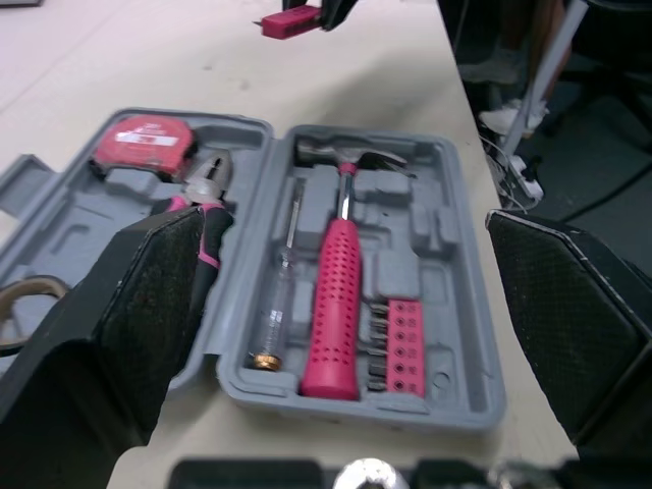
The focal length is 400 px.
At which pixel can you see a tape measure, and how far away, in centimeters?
(143,142), 25.9 centimeters

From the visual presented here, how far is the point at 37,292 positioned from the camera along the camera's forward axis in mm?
191

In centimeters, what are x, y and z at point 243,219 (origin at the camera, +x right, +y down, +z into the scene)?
(-4.5, -1.4, 21.9)

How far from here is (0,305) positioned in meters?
0.181

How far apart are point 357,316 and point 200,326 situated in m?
0.073

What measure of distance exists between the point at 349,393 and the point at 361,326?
37 millimetres

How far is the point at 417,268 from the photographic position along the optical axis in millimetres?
205

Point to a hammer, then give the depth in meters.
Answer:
(336, 307), 0.187 meters

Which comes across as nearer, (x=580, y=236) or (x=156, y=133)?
(x=580, y=236)

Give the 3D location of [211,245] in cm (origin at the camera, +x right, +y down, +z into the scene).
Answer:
(-6.0, 0.0, 20.8)

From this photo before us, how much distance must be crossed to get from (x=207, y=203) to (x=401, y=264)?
0.113 metres

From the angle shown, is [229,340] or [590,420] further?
[229,340]

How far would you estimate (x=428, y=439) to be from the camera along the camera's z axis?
173 millimetres

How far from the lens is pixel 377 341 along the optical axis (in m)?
0.185

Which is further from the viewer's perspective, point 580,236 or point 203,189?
point 203,189

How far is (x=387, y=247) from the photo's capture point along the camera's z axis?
229 mm

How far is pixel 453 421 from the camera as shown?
6.02 inches

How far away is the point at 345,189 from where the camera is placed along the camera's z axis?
0.243 meters

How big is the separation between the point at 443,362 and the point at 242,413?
96 millimetres

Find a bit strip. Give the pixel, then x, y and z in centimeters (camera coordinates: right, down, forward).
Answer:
(396, 346), at (3.1, 4.5, 17.6)
